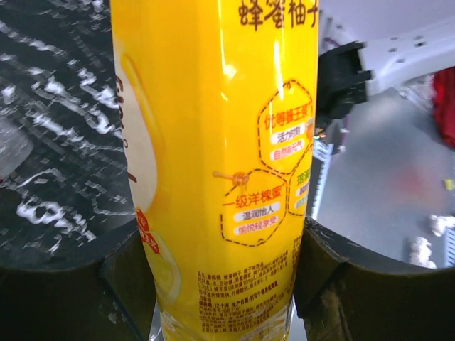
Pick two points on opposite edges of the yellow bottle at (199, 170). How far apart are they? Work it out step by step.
True span ≈ 5.1 cm
Edges: (128, 170), (308, 170)
Span in the image = 308 − 128 = 180 px
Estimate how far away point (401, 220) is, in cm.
54.6
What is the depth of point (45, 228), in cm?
30.5
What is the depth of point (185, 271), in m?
0.08
